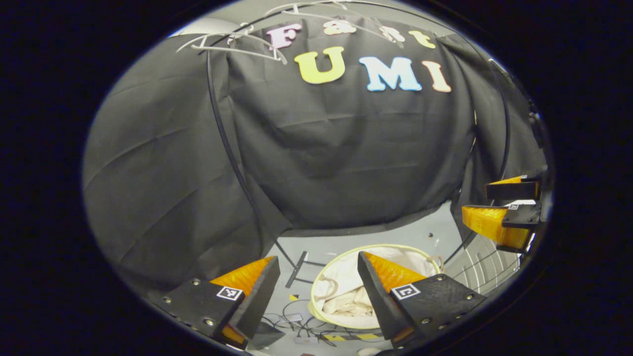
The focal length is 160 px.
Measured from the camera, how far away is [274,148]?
3.026ft

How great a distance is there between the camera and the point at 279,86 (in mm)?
773

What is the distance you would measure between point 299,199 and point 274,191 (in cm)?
19.0

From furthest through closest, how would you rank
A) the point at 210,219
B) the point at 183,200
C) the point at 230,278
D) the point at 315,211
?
the point at 315,211 > the point at 210,219 > the point at 183,200 > the point at 230,278

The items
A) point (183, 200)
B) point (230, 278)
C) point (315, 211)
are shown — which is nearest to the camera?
point (230, 278)

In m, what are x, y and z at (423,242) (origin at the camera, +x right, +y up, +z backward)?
(0.696, -0.473, -0.775)

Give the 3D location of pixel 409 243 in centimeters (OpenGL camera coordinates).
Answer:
(60.1, -47.7, -81.2)

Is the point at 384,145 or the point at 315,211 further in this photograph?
the point at 315,211

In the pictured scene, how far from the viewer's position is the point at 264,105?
82.3cm

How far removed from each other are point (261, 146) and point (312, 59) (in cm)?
69.7

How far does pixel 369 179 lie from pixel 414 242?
574 mm

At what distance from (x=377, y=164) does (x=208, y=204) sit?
1.004m

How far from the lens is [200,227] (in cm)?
66.7

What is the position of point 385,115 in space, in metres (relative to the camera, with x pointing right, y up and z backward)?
(0.377, 0.387, -0.732)

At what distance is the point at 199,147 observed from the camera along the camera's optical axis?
2.302 ft

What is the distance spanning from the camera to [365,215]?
3.303 feet

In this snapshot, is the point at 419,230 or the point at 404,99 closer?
the point at 404,99

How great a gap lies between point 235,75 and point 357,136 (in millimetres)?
951

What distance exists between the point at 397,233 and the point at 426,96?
3.290 feet

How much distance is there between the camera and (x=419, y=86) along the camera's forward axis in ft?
2.005

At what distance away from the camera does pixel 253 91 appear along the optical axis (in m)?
0.791

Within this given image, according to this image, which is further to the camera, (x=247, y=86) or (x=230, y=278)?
(x=247, y=86)

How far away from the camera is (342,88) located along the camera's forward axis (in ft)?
2.411
